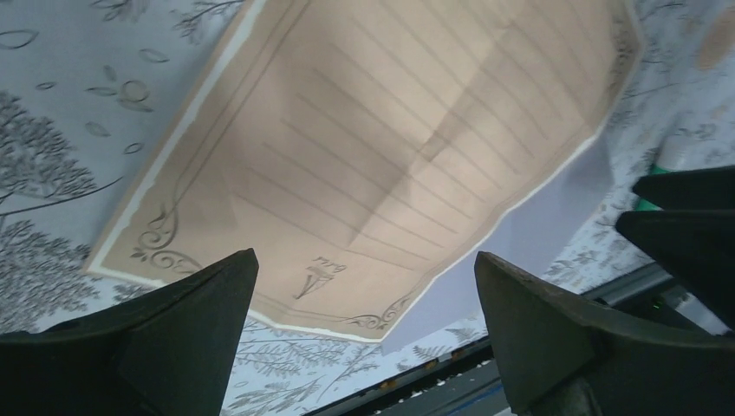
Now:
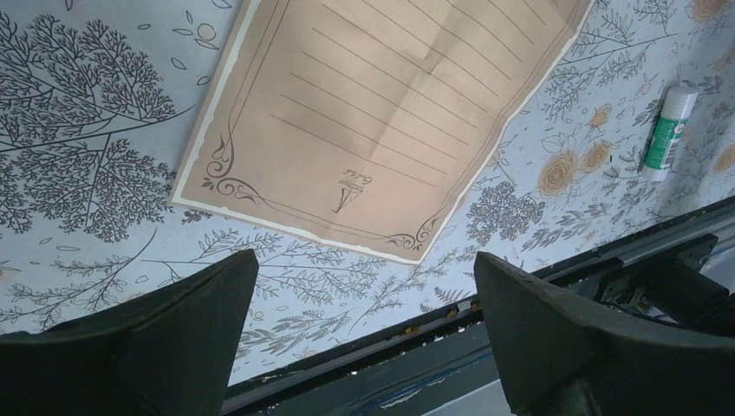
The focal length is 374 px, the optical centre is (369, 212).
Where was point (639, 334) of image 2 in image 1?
on the gripper
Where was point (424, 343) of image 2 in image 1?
[400, 400]
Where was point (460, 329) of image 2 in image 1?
[440, 383]
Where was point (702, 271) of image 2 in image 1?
[679, 309]
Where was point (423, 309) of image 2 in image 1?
[400, 369]
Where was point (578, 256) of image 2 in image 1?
hidden
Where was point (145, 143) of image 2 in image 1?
[55, 224]
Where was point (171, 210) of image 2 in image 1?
[96, 296]
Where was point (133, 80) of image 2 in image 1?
[33, 150]
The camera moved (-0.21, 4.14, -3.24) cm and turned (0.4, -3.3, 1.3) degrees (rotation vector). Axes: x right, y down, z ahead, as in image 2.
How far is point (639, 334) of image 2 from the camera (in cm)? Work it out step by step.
In image 1: it moves with the camera, so can't triangulate
Estimated depth ≈ 6.7 cm
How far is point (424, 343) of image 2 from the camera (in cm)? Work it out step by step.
In image 1: (400, 400)
Lens distortion: small
Corrected for the turn = (400, 400) rotated by (-0.4, 3.3, -1.3) degrees = (426, 404)
Disparity in y = 404 - 343 = 61 px
Pixels from centre = 404 - 212 = 192 px
Depth = (focal length · move down - pixels from centre · move ahead) / disparity = (374 · 4.14 - 192 · (-3.24)) / 61 = (1548.36 - (-622.08)) / 61 = 2170.44 / 61 = 35.6 cm
